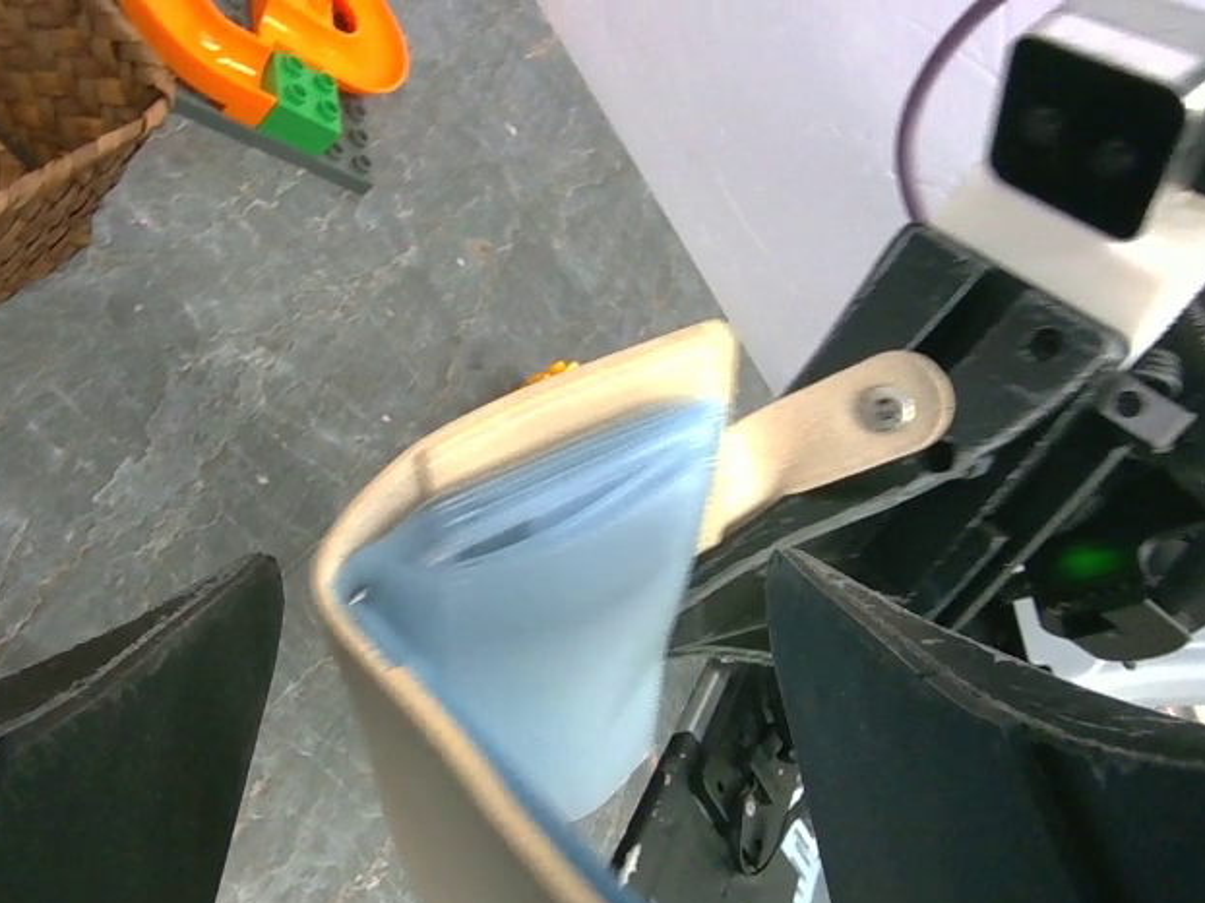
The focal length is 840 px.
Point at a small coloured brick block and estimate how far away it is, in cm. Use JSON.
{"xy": [305, 117], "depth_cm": 35.7}
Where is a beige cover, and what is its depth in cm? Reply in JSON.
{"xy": [686, 363], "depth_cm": 13.8}
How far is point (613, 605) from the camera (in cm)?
15.8
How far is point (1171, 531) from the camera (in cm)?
27.1
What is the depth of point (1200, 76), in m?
0.164
